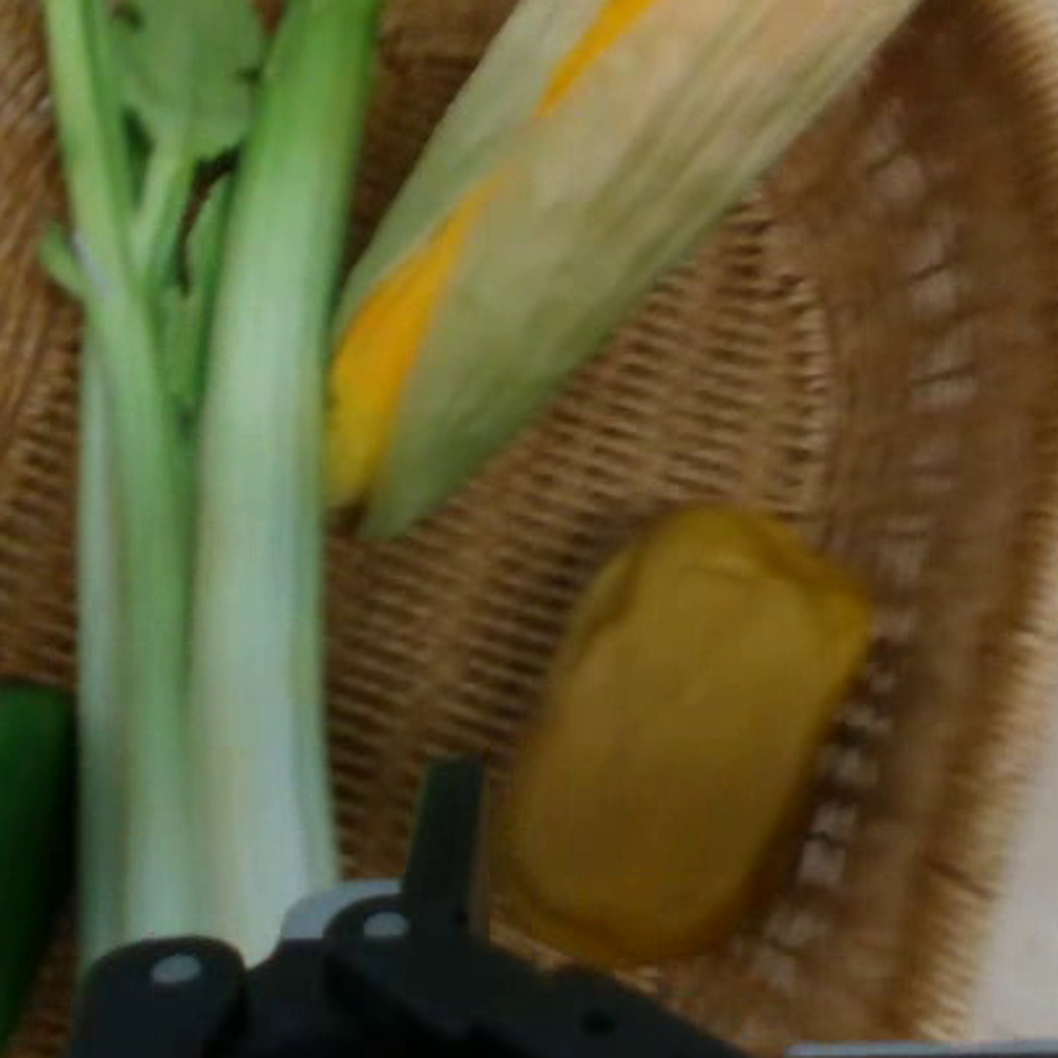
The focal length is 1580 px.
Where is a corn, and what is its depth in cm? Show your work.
Pixel: (616, 116)
Edge pixels: (459, 97), (655, 278)
Apparent span = sqrt((655 - 459)**2 + (278 - 97)**2) = 267 px
Actual span ~ 4.8 cm
Distance = focal length * actual span / apparent span = 1580 * 4.8 / 267 = 28.4 cm
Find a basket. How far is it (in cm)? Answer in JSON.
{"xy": [883, 365], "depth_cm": 34.2}
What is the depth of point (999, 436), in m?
0.306
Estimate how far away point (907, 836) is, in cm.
28.0
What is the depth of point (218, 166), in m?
0.337
